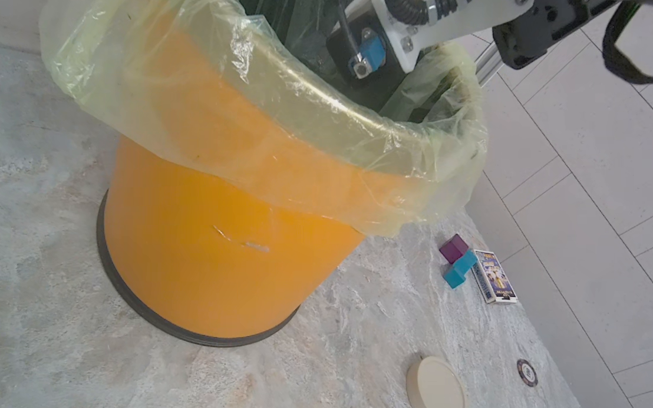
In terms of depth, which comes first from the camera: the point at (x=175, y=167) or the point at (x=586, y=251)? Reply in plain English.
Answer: Comparing the point at (x=175, y=167) and the point at (x=586, y=251), the smaller distance from the camera belongs to the point at (x=175, y=167).
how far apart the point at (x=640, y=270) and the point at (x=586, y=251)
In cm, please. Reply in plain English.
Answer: As the crow flies, the point at (x=640, y=270) to the point at (x=586, y=251) is 7.6cm.
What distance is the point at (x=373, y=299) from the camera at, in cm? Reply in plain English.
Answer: The point at (x=373, y=299) appears at a camera distance of 50.3cm.
